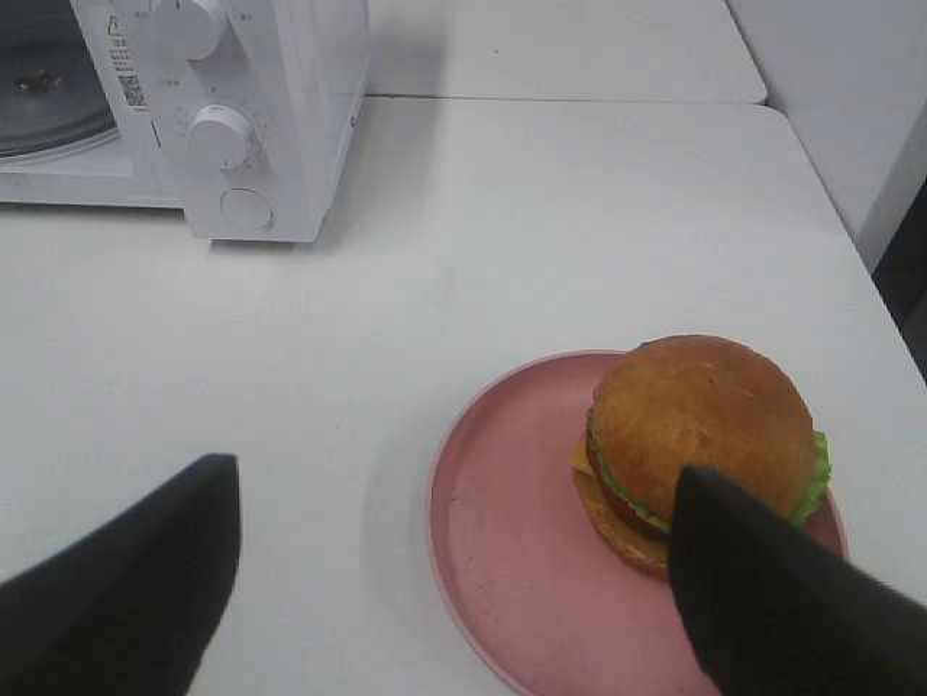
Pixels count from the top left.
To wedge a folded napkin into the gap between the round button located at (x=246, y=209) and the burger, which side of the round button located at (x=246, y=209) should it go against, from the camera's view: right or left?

Right

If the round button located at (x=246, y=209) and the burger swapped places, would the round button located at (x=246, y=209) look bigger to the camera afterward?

Yes

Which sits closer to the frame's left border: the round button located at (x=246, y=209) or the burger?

The round button

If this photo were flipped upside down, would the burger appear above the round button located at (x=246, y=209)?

Yes

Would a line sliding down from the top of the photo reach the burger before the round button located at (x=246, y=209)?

No

